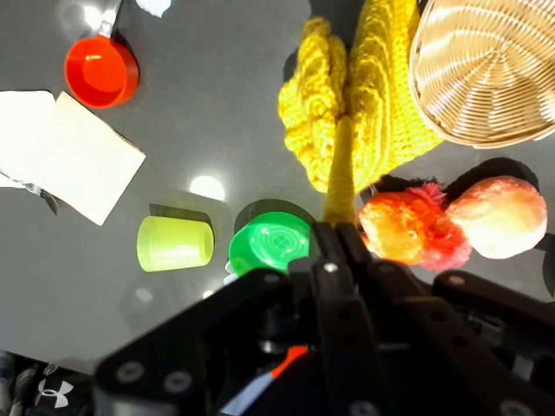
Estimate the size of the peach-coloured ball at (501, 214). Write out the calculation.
Real span ≈ 8.1 cm
Opposite edges: (476, 183), (530, 249)
Apparent span = √((530 - 476)² + (249 - 183)²) = 85 px
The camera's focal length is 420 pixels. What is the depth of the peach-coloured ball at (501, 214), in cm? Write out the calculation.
Distance = focal length · real span / apparent span = 420 · 8.1 / 85 = 40.0 cm
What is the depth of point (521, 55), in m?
0.385
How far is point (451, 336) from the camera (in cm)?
9.1
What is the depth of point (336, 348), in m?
0.086
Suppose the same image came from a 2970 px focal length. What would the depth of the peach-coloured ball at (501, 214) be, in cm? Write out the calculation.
Distance = focal length · real span / apparent span = 2970 · 8.1 / 85 = 283.0 cm
